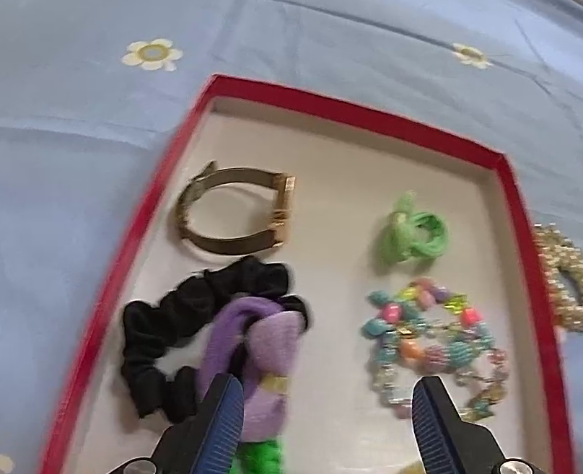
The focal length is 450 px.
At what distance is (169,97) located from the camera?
292 millimetres

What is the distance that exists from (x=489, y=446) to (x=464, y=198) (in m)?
0.23

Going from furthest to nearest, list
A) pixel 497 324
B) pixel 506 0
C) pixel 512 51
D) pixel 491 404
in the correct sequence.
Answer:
pixel 506 0 → pixel 512 51 → pixel 497 324 → pixel 491 404

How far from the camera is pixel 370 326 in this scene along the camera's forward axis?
0.21 m

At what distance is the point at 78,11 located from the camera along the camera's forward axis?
35.1 centimetres

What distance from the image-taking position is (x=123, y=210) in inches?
8.97

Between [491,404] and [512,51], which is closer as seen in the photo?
[491,404]

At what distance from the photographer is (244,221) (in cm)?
24.0

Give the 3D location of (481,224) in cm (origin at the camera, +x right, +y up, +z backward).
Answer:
(12.5, 1.0, -27.7)

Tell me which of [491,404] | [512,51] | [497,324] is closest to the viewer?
[491,404]

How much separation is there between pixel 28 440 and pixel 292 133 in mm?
236

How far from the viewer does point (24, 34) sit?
0.32 metres

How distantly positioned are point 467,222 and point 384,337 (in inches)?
4.41

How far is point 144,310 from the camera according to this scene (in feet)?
0.56

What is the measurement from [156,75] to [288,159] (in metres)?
0.13

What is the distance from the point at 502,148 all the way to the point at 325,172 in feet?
0.55

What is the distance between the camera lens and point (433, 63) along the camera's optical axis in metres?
0.40

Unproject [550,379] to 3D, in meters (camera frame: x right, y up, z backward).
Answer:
(0.130, -0.070, -0.188)

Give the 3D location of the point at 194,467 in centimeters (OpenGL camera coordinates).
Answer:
(-2.0, -4.5, -7.8)

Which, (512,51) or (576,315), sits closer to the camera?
(576,315)

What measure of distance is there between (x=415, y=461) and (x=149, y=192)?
0.571ft

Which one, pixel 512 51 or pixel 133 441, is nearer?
pixel 133 441

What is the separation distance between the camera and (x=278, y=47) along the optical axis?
356 millimetres
